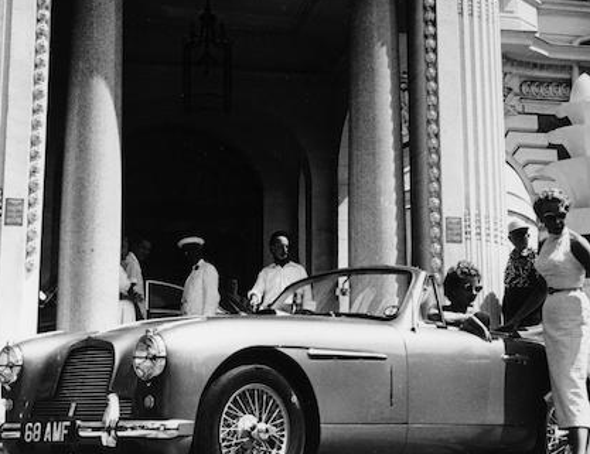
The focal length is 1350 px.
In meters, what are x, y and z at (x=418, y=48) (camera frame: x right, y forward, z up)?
(1.47, 16.12, 2.14)

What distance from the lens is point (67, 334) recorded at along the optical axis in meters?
8.64

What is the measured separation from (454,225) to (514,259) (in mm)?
4357

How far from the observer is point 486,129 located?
52.2ft

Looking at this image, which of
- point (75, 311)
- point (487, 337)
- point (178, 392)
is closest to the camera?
point (178, 392)

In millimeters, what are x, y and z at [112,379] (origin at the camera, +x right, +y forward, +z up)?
(-1025, 7665, -858)

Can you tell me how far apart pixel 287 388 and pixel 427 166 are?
27.3 ft

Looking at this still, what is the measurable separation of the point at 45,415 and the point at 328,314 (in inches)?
73.7

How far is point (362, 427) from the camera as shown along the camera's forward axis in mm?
8099

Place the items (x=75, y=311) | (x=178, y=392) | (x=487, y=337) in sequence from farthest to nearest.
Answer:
(x=75, y=311) > (x=487, y=337) > (x=178, y=392)

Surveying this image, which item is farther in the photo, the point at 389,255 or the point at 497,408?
the point at 389,255

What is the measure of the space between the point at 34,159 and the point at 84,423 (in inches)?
290

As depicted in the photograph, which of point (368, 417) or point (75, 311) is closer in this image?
point (368, 417)

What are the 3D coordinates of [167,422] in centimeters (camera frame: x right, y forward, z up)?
(-69, 736, -105)

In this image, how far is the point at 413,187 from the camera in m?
16.1

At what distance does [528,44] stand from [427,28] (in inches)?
288

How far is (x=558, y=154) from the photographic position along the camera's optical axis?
23828mm

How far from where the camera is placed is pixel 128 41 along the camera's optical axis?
20400 mm

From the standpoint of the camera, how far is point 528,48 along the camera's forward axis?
23.0m

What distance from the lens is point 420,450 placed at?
8396mm

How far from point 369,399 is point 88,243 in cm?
703

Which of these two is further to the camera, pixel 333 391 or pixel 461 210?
pixel 461 210

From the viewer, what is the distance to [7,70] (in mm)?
14707
